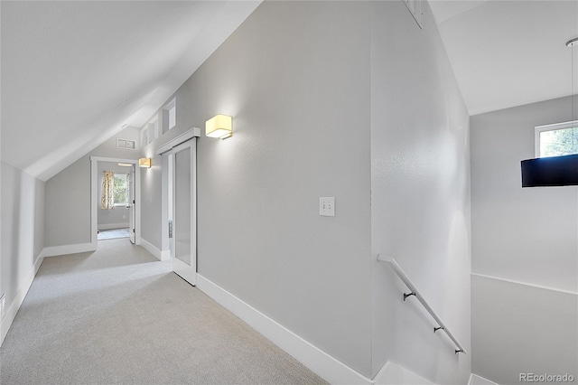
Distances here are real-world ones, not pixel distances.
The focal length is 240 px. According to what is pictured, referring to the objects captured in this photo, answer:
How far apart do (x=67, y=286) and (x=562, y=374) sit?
274 inches

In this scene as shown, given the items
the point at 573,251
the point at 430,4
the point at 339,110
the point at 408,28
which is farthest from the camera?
the point at 573,251

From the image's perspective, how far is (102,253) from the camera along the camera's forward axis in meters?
5.23

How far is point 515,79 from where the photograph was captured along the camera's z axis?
10.1ft

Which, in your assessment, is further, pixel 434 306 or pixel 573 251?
pixel 573 251

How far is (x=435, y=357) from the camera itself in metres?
2.39

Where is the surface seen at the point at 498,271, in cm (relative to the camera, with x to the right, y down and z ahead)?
(329, 124, 380)

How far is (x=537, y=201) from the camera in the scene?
348 cm

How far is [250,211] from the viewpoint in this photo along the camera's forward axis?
2359 millimetres

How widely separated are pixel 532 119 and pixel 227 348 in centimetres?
498

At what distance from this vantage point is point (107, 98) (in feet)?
8.29

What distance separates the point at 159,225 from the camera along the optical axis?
4832 mm

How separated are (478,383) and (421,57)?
5011mm

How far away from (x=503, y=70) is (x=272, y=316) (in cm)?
388

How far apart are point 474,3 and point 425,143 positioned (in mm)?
1348

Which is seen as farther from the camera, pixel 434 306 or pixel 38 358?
pixel 434 306

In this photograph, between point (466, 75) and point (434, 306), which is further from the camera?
point (466, 75)

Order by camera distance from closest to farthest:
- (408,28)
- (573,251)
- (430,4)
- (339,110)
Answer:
1. (339,110)
2. (408,28)
3. (430,4)
4. (573,251)

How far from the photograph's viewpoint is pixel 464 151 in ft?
12.4

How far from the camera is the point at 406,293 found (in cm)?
184

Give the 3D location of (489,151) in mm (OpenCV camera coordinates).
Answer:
(3249, -664, 3902)

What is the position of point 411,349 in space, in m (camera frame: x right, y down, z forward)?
(0.96, 1.23, 1.90)

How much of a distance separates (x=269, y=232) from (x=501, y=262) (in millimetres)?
3922
